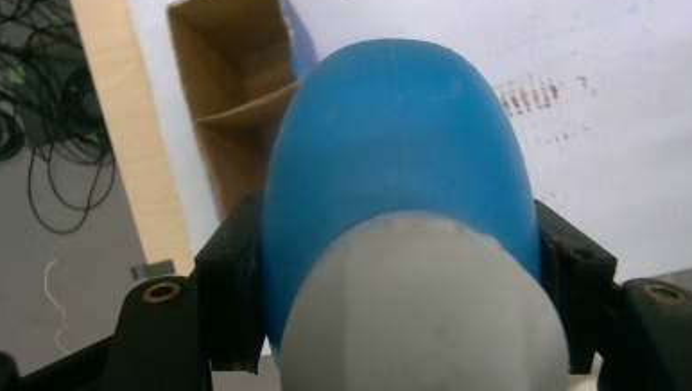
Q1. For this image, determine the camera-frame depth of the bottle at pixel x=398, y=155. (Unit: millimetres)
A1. 74

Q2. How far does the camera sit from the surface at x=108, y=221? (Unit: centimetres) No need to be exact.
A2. 120

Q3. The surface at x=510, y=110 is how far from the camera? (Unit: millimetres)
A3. 457

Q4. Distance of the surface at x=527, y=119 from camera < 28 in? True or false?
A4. True

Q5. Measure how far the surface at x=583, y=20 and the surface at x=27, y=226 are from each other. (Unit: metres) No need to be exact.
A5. 1.54

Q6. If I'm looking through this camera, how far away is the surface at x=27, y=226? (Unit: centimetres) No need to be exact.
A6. 123

